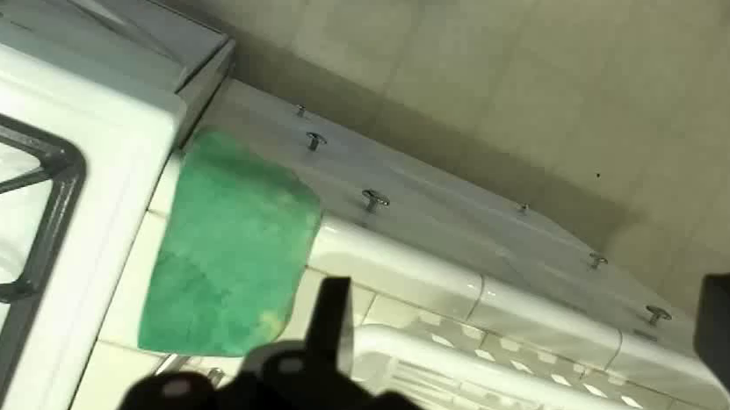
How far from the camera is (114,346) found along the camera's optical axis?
1.699ft

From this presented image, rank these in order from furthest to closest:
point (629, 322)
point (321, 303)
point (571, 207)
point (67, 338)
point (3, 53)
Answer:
point (571, 207) → point (629, 322) → point (67, 338) → point (3, 53) → point (321, 303)

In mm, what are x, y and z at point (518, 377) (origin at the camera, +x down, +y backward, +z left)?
(136, -499, -122)

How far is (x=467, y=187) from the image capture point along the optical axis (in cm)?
132.9

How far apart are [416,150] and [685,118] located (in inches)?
26.62

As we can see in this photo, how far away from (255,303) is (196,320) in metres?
0.046

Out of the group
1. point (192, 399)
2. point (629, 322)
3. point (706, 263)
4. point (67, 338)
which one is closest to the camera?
point (192, 399)

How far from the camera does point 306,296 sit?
1.747 feet

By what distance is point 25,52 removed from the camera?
0.457 m

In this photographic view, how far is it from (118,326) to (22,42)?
217 millimetres

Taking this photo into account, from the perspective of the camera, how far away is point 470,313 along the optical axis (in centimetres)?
56.0

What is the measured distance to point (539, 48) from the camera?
1.430 meters

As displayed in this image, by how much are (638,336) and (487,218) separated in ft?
1.272

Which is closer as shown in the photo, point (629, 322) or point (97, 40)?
point (97, 40)

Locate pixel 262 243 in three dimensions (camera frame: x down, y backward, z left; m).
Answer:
(0.030, -0.506, 0.079)

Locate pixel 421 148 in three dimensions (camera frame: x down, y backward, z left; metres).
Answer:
(-0.127, -1.454, -0.128)

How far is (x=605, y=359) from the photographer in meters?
0.594

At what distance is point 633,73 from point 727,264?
0.614 metres

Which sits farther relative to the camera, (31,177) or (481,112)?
(481,112)

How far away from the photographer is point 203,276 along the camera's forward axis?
505mm

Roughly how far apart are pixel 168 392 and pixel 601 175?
1560 mm

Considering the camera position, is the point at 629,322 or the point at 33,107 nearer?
the point at 33,107

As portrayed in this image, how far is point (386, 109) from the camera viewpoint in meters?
1.418
